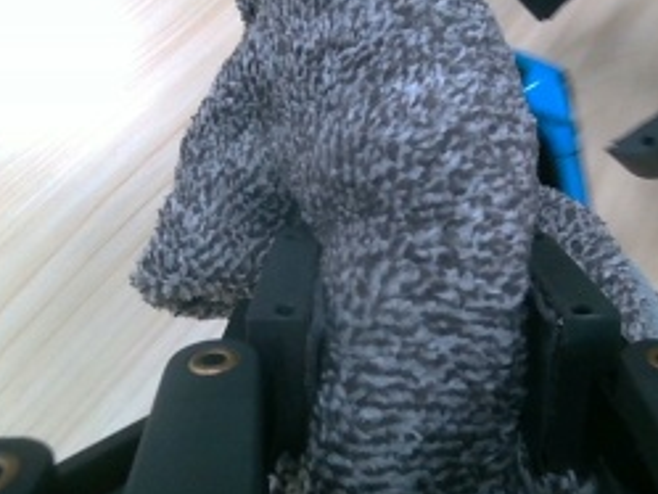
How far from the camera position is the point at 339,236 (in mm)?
77

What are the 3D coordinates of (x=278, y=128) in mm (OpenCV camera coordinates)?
(-8, -18, 89)

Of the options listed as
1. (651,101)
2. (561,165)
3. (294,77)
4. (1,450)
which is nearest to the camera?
(1,450)

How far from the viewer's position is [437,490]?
0.216 ft

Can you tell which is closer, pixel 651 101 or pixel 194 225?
pixel 194 225

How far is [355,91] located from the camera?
0.252 feet

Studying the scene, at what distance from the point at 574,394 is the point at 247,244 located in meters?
0.057

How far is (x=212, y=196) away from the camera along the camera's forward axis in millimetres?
98

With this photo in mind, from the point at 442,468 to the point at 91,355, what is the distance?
15.4 cm

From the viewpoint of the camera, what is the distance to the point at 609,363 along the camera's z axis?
66mm

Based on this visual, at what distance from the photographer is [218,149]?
9.7cm

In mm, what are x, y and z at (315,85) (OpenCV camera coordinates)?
(-2, -23, 81)

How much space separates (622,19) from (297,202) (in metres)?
0.237

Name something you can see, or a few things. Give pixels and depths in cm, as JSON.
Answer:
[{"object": "grey cloth", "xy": [376, 178], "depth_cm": 7.2}]

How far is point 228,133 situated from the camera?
0.315ft

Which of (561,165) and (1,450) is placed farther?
(561,165)

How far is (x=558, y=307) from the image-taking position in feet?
0.214

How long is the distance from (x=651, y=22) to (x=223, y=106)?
0.248 metres
